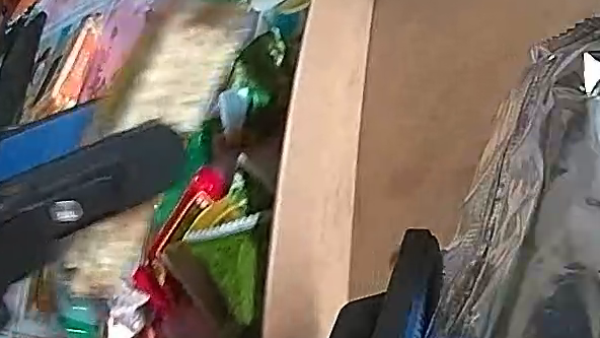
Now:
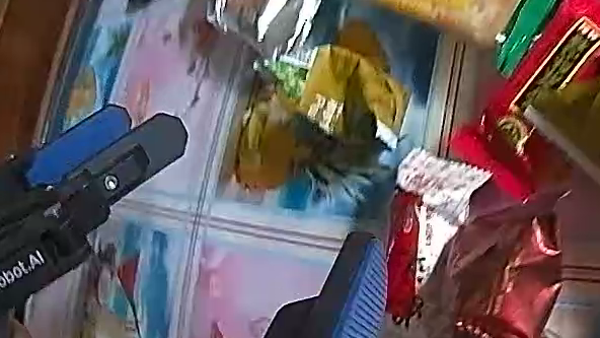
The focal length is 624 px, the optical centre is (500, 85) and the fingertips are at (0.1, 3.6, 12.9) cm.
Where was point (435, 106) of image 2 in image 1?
[135, 252]
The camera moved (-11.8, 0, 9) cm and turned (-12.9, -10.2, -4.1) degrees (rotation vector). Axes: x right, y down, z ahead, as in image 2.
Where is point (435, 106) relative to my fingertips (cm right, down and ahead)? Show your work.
Match in image 1: (135, 252)
Lens distortion: too large to triangulate
Depth ~ 23.6 cm
Right of the camera = (x - centre x) * depth / focal length = (435 - 500) * 23.6 / 624 = -2.5 cm
Down from the camera = (y - centre y) * depth / focal length = (106 - 85) * 23.6 / 624 = 0.8 cm
From the fingertips = (right, down, depth) - fingertips = (-2.5, 0.8, 23.6) - (0.1, 3.6, 12.9) = (-2.6, -2.8, 10.7) cm
If I closed now, would that point be between the fingertips? no
